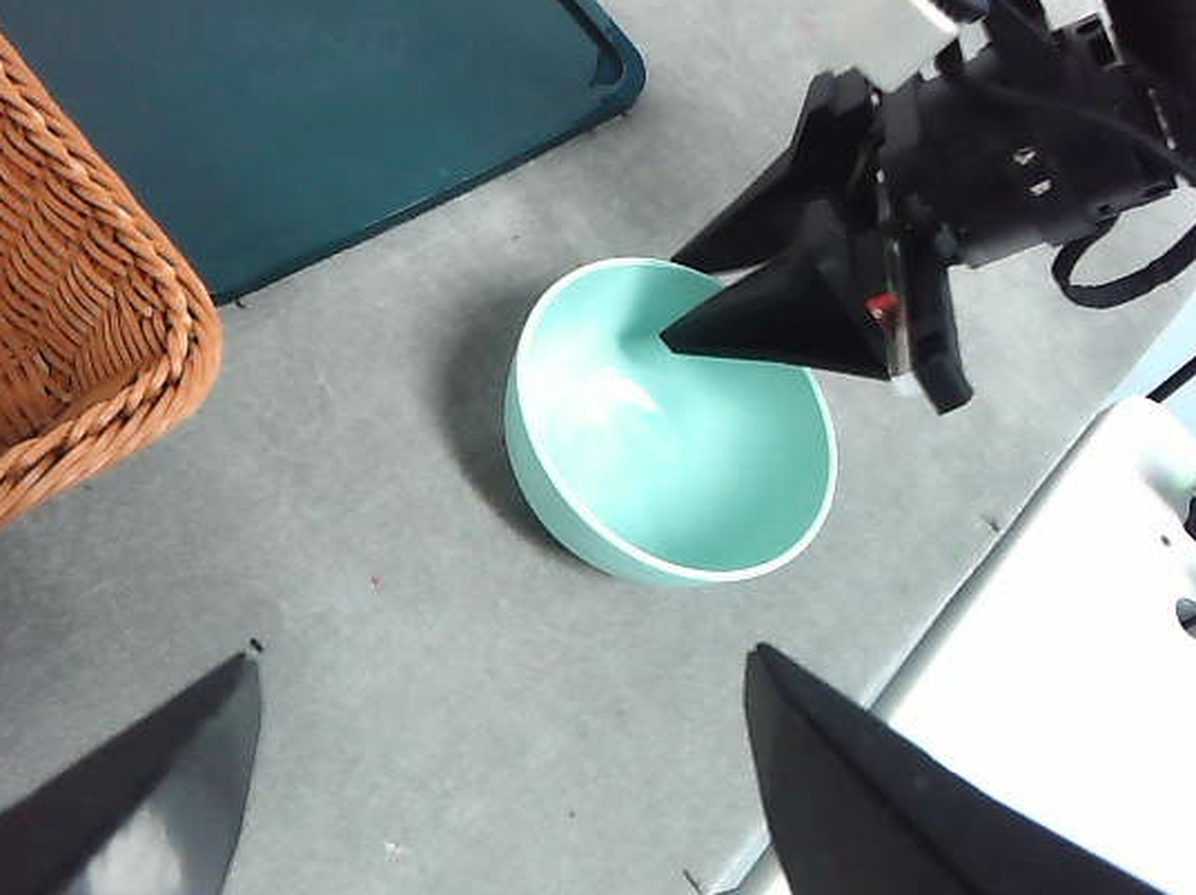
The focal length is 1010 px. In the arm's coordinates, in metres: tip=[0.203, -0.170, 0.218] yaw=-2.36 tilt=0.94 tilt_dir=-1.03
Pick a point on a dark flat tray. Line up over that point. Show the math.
Dark flat tray: at (292, 81)
Going straight down, the gripper lands at: (297, 889)
Error right in the picture ≈ -0.034 m
Error up in the picture ≈ 0.295 m
Picture right, in the arm's axes = (cos(yaw), sin(yaw)) = (cos(-2.36), sin(-2.36)) = (-0.710, -0.704)
Picture up, in the arm's axes = (-sin(yaw), cos(yaw)) = (0.704, -0.710)
Move = error right · picture right + error up · picture up = -0.034 · (-0.710, -0.704) + 0.295 · (0.704, -0.710) = (0.232, -0.186) m
New position = tip + move = (0.203, -0.170) + (0.232, -0.186) = (0.435, -0.356) m
Distance to move = √(0.232² + (-0.186)²) = 0.297 m
Lined up to begin with (within 0.02 m)? 0.297 ≥ 0.02, so no
